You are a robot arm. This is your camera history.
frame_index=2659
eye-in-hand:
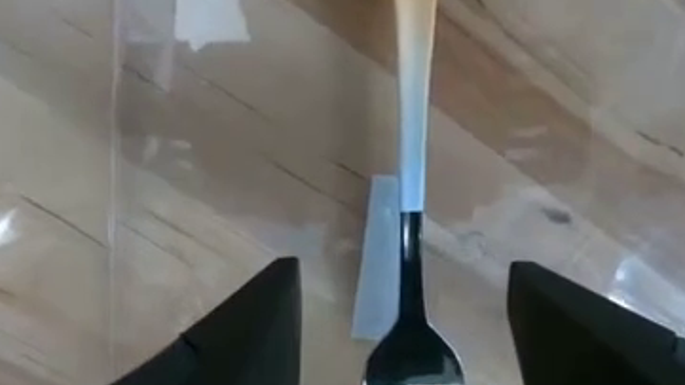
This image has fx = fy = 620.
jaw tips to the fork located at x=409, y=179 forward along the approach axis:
13 mm
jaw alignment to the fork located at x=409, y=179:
2 mm left / 15 mm up
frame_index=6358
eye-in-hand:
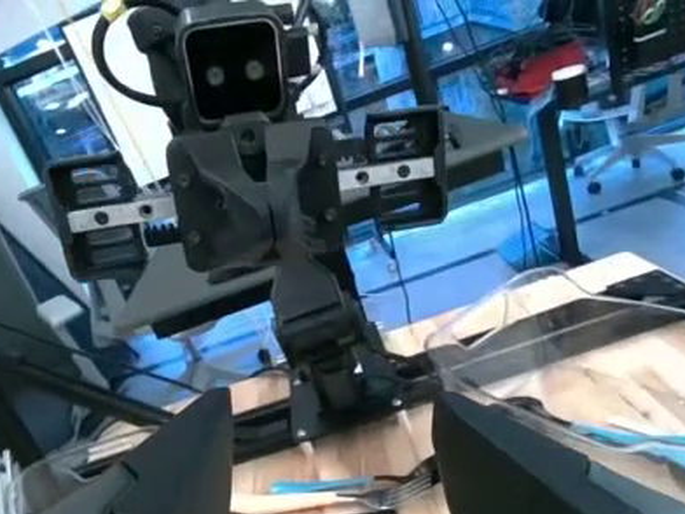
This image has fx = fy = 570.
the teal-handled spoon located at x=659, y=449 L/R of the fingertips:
right
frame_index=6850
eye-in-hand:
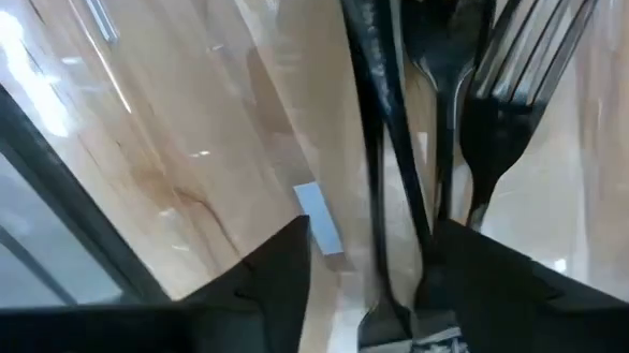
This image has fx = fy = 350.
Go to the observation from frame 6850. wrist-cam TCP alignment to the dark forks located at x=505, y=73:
31 mm right / 47 mm up
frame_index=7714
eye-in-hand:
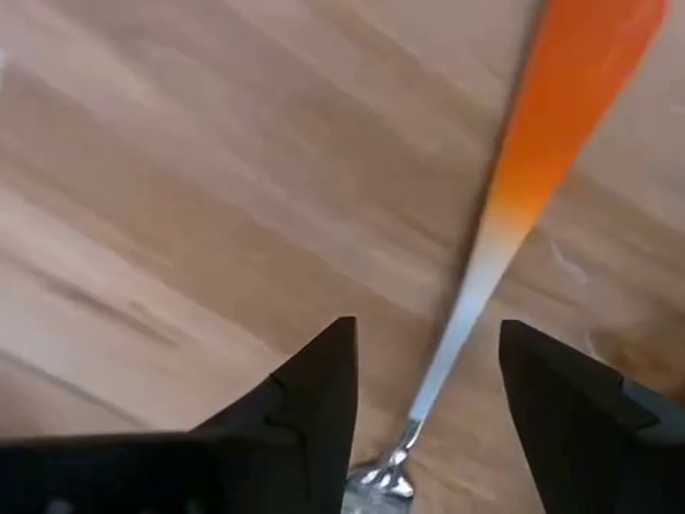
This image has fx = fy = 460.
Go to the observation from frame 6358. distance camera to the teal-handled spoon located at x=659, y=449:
427 mm
